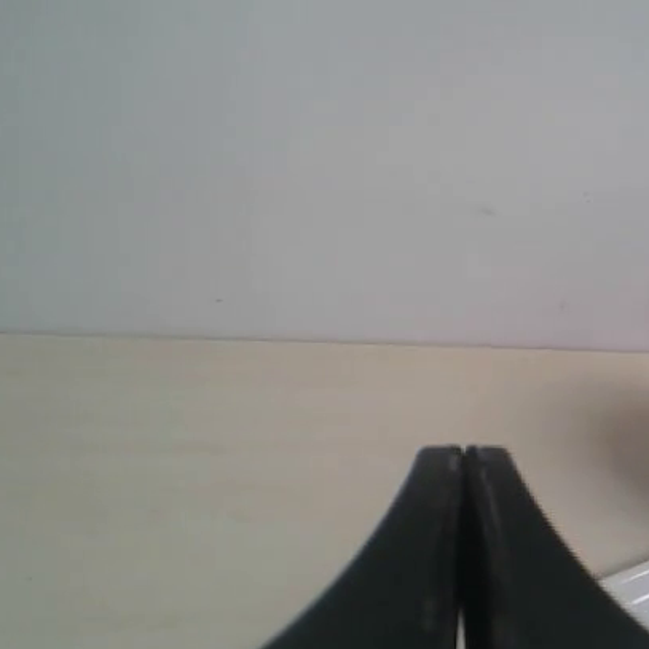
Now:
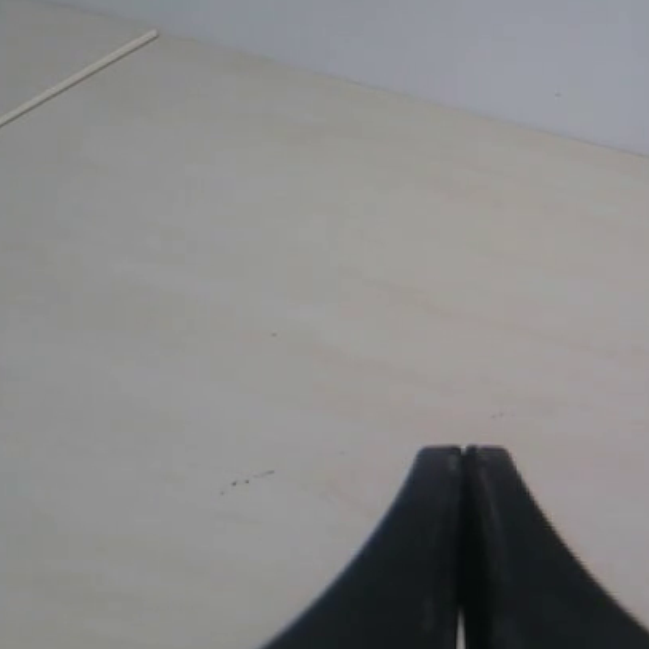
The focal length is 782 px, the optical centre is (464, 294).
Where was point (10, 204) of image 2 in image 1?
out of view
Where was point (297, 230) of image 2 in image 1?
out of view
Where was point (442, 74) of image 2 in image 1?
[56, 309]
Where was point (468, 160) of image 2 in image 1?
[108, 445]
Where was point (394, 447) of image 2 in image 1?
out of view
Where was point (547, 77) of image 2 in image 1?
[195, 292]
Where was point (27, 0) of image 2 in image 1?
out of view
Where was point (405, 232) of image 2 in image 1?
[24, 644]
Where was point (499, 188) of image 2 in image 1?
[155, 486]
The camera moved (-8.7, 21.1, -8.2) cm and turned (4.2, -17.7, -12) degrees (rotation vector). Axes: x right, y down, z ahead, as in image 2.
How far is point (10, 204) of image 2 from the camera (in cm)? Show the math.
Match in image 1: out of view, so can't triangulate
Depth ≈ 44.7 cm
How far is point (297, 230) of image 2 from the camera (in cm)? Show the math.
Match in image 1: out of view, so can't triangulate
Depth ≈ 49.2 cm
